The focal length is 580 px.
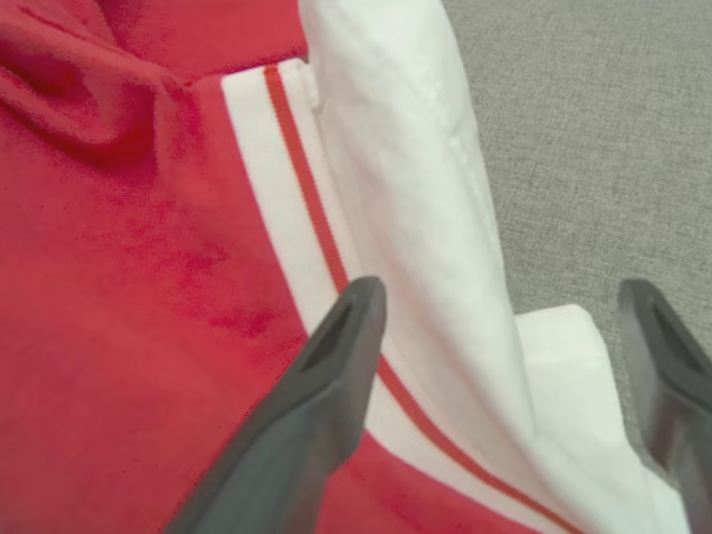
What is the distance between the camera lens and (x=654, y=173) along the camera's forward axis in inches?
7.07

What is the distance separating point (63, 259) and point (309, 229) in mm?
48

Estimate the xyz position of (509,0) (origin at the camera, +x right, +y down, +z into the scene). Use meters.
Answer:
(0.075, -0.131, 0.273)

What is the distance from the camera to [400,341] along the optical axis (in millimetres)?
129

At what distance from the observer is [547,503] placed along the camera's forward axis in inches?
4.18

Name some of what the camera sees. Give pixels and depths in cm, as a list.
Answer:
- garment (78, 212): 13.5 cm

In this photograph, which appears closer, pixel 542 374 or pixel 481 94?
pixel 542 374

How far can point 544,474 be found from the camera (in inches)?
4.10

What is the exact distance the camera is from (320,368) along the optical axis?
8.6cm

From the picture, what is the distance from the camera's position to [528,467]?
0.107m

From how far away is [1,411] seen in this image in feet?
0.369

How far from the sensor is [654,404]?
0.260 feet

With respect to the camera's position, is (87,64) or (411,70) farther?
(87,64)

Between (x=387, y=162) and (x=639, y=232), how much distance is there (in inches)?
3.71

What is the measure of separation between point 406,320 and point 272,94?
0.061 metres

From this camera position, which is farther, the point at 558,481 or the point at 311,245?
the point at 311,245

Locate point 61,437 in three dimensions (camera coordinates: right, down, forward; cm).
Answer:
(-4.9, 2.9, 11.1)

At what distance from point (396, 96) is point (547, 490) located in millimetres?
80
